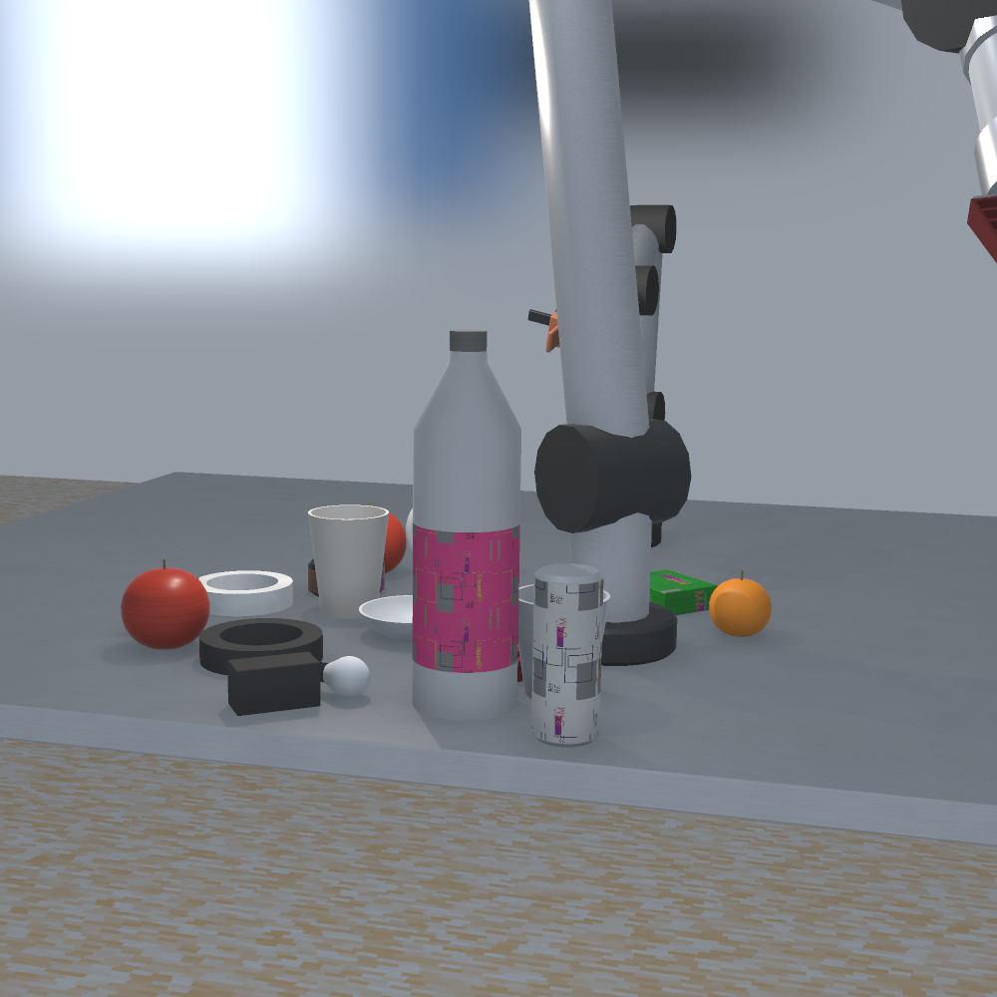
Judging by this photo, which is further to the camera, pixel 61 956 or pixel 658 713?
pixel 61 956

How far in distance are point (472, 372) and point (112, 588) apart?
634mm

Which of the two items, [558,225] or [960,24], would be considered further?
[558,225]

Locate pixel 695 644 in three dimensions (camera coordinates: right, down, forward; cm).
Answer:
(19.2, 14.3, 132.1)

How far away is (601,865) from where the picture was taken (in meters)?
2.41

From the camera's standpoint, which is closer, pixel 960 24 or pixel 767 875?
pixel 960 24

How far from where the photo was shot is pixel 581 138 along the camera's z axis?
1236 millimetres

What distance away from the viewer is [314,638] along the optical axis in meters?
1.24

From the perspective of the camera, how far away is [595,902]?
227.2 centimetres

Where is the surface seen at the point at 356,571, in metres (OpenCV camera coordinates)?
(-0.145, 0.075, 1.384)

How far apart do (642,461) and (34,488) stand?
17.981 feet

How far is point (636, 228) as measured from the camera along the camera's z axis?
5.624ft

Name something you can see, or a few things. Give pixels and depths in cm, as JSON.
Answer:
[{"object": "cup", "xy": [348, 556], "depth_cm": 137.7}, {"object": "box", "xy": [273, 683], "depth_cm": 110.4}]

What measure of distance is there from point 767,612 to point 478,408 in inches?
16.92

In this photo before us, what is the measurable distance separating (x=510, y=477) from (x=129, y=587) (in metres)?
0.41

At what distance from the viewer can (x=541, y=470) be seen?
128.0cm

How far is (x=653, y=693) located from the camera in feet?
3.84

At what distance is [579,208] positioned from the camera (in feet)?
4.06
